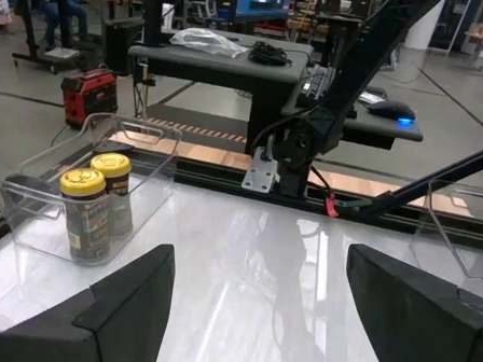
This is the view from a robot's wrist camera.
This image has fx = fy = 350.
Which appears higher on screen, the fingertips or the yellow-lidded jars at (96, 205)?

The yellow-lidded jars at (96, 205).

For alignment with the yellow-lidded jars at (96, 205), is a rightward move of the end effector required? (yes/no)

No.

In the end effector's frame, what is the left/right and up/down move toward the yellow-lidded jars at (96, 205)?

Left by 16.6 cm / down by 9.0 cm.

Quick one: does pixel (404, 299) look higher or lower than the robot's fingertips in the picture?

Lower.

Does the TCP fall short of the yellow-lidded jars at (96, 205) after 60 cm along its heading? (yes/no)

No.

